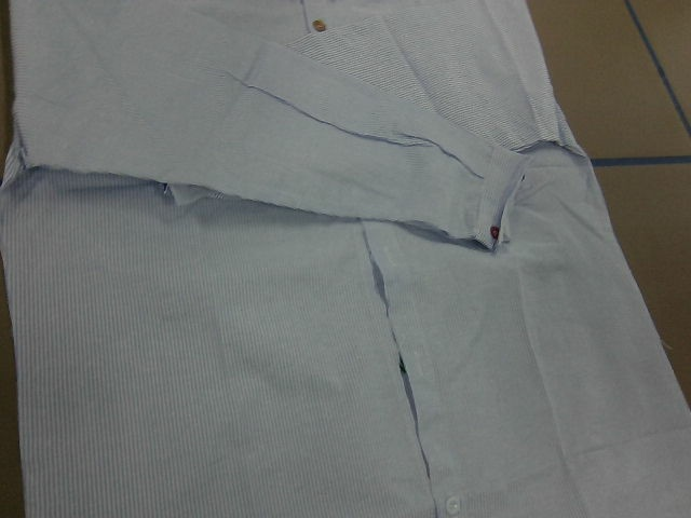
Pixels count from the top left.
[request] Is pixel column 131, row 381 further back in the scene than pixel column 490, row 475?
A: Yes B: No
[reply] B
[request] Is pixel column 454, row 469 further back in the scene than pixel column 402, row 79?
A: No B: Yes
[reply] A
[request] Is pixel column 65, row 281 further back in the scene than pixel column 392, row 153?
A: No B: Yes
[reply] A
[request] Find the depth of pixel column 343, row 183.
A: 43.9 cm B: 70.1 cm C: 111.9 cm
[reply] A
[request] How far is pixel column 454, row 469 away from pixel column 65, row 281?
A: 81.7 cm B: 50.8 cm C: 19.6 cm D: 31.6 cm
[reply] D
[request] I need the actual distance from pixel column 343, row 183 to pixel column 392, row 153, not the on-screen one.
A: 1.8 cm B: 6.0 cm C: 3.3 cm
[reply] B
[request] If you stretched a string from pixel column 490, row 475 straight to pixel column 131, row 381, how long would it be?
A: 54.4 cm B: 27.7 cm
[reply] B
